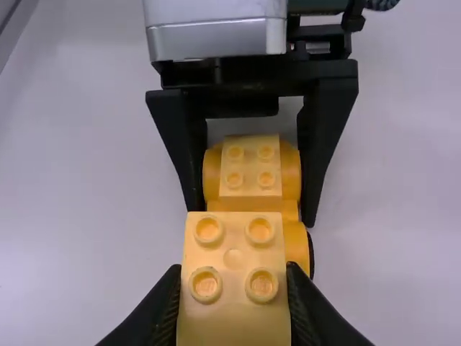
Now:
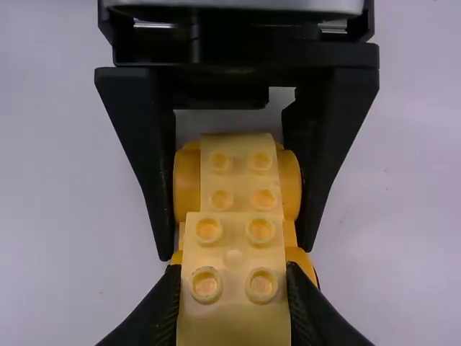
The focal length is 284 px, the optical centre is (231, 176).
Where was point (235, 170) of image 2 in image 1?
[244, 160]
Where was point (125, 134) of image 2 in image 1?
[166, 137]
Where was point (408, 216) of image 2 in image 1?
[401, 199]
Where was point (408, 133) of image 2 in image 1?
[402, 131]
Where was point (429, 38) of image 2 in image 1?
[426, 48]
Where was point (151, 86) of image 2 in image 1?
[182, 103]
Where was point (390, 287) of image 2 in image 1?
[382, 257]
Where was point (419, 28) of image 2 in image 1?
[417, 40]
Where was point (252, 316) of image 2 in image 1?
moved
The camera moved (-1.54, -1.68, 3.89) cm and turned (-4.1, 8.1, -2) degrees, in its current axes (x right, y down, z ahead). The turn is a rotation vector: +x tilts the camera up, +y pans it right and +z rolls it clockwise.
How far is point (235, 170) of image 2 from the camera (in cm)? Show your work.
In image 1: (244, 160)
Lens distortion: small
Without the rotation = (244, 160) rotated by (4.1, -8.1, 2) degrees = (205, 139)
Disparity in y = 139 − 170 = -31 px
Pixels from centre = 139 − 176 = -37 px
Depth = (focal length × move down − pixels from centre × move ahead) / disparity = (284 × (-1.68) − (-37) × 3.89) / (-31) = (-477.12 − (-143.93)) / (-31) = -333.19 / (-31) = 10.7 cm
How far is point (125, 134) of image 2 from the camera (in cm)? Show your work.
In image 1: (166, 137)
Lens distortion: small
Without the rotation = (166, 137) rotated by (4.1, -8.1, 2) degrees = (123, 111)
Disparity in y = 111 − 134 = -23 px
Pixels from centre = 111 − 176 = -65 px
Depth = (focal length × move down − pixels from centre × move ahead) / disparity = (284 × (-1.68) − (-65) × 3.89) / (-23) = (-477.12 − (-252.85)) / (-23) = -224.27 / (-23) = 9.8 cm
